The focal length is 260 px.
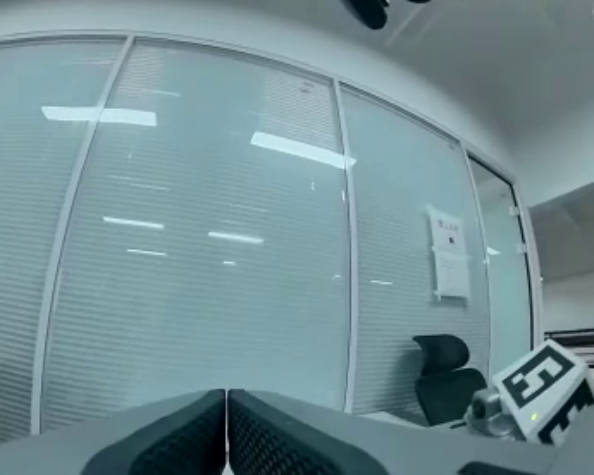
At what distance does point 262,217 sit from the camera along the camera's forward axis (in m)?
1.04

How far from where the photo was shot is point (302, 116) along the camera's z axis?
132.1 centimetres

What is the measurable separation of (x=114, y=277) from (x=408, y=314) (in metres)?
1.30

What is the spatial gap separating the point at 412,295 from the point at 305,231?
653mm

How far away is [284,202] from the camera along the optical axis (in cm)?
111.1

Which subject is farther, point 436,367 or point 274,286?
point 436,367

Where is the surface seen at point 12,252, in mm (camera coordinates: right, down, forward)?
(-992, 23, 575)

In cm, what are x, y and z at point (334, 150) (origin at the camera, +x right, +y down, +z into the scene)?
(19.9, -43.8, 133.7)

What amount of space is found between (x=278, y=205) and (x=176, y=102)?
0.67 metres

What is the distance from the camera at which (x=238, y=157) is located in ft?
3.54

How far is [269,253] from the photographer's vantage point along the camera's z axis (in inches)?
39.72

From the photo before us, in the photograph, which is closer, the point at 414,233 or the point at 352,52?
the point at 414,233

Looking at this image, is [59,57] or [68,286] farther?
[59,57]

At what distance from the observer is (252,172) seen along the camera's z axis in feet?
3.56

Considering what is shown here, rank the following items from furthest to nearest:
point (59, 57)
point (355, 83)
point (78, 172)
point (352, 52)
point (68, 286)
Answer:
point (352, 52)
point (355, 83)
point (59, 57)
point (78, 172)
point (68, 286)

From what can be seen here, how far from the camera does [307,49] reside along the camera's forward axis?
5.138 feet

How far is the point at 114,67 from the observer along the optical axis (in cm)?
95.9

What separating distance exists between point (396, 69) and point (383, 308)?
73.37 inches

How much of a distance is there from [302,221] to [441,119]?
1.68 metres

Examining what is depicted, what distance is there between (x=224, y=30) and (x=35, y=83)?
1.10 meters

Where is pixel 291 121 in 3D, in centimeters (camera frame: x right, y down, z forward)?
(-0.9, -57.9, 127.8)

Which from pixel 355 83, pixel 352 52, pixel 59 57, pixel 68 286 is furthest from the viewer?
pixel 352 52

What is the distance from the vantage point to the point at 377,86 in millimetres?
1735
